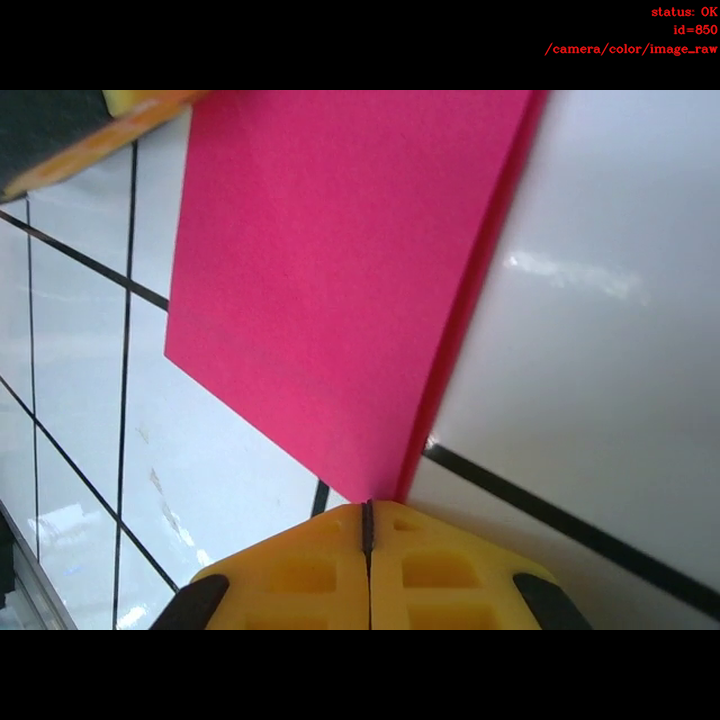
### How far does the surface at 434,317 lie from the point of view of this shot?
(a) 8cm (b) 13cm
a

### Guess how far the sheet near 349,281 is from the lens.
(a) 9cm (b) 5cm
a

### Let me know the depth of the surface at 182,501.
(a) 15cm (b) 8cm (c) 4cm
a

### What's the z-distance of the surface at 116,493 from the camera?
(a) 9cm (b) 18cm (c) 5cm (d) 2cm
b

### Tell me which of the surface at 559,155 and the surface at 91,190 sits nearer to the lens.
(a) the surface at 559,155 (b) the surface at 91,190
a

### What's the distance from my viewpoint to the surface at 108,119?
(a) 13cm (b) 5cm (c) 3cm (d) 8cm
d

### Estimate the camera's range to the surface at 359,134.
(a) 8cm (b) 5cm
a

